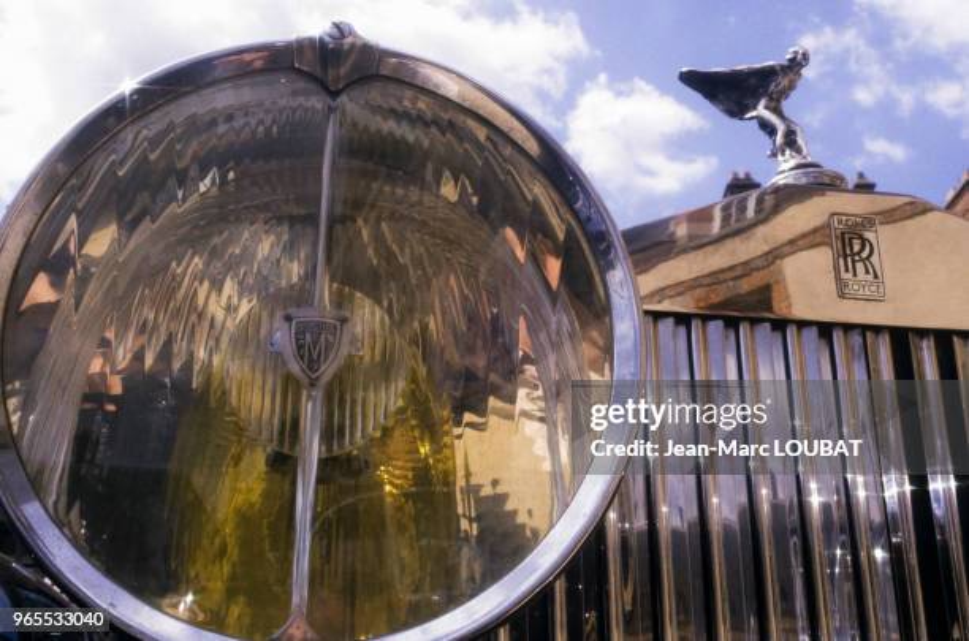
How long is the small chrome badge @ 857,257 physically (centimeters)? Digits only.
5.8
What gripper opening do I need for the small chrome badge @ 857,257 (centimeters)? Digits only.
3.1
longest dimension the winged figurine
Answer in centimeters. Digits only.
11.1
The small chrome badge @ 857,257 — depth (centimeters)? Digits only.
93.9
